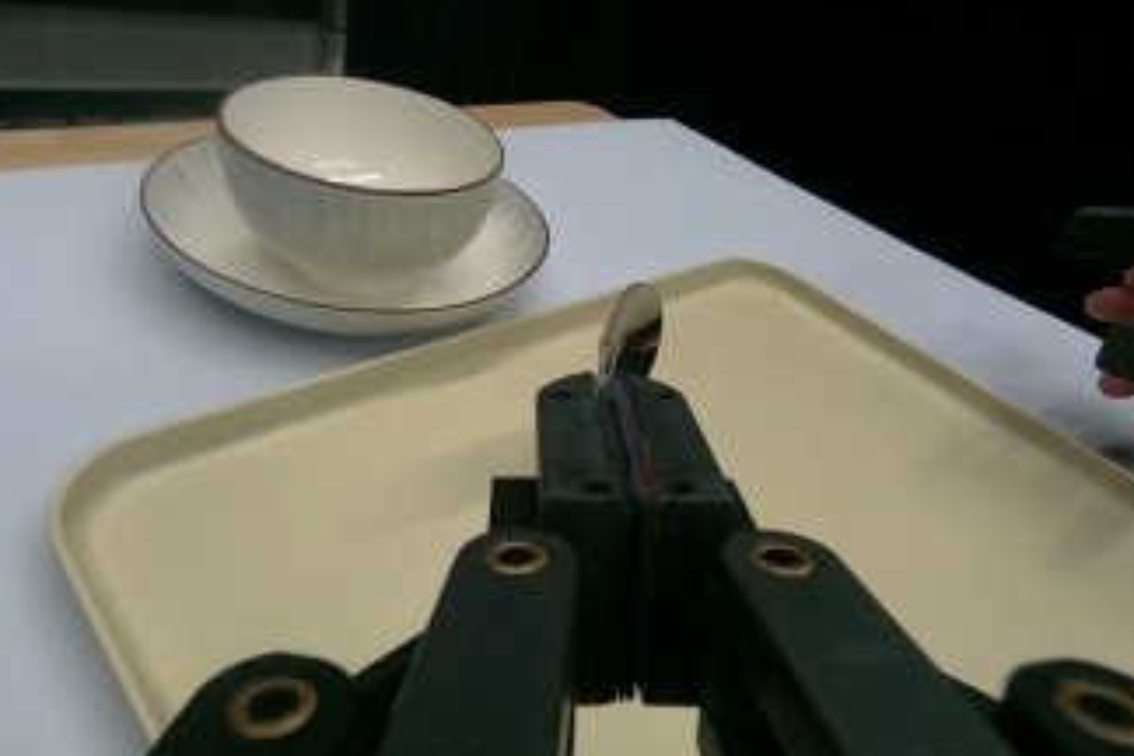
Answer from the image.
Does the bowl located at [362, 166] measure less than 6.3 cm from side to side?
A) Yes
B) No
B) No
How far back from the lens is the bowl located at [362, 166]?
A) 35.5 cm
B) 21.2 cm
A) 35.5 cm
